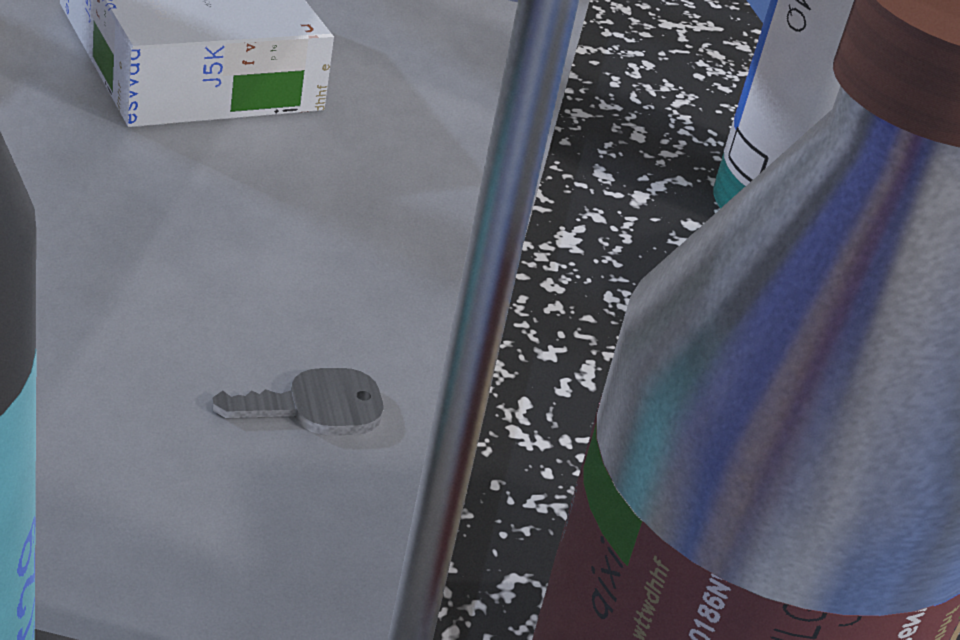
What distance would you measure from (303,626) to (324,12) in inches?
12.14

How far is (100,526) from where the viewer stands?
0.365 meters

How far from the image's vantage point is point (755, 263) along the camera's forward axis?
0.706 ft

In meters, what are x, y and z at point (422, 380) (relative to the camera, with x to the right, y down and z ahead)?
(-0.016, 0.017, 0.429)

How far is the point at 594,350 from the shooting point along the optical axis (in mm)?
463

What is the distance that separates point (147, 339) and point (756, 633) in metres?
0.239

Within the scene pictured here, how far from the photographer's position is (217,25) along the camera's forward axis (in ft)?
1.673

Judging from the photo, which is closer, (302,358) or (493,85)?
(302,358)

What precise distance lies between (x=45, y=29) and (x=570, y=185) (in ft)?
0.631

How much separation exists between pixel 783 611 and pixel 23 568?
0.406 ft

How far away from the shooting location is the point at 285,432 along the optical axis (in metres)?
0.402

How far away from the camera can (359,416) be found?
40.7cm

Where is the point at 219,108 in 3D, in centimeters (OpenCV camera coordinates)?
(-8.6, -7.0, 51.7)

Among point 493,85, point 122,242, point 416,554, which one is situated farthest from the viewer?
point 493,85

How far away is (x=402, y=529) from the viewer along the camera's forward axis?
382 mm

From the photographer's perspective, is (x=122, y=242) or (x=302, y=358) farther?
(x=122, y=242)

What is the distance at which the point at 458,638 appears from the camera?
364 millimetres
